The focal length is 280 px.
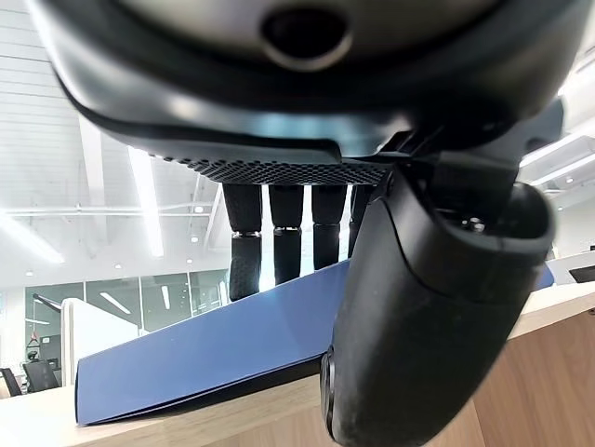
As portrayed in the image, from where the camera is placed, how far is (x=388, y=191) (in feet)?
0.205

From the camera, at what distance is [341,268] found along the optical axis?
123 mm

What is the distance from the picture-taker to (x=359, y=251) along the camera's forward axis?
7.0 centimetres

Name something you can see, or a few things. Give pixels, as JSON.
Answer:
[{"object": "folder", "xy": [209, 352]}]

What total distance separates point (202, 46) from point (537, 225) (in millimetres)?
67

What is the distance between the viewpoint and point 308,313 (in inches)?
4.85

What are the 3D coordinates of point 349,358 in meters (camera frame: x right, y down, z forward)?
(0.010, 0.032, 0.072)

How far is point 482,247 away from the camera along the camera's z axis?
50 mm

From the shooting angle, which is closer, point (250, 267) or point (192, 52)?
point (192, 52)

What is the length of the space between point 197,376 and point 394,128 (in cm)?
13.1

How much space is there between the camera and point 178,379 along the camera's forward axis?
130 mm

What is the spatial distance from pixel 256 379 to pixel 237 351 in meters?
0.021

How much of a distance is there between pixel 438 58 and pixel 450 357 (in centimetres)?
5.7

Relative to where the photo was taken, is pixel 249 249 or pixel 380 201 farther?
pixel 249 249

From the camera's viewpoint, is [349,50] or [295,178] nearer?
[349,50]

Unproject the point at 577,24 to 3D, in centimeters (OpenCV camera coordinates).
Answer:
(4.0, -3.1, 4.1)

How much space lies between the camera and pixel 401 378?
0.065 metres

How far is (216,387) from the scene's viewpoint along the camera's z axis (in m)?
0.128
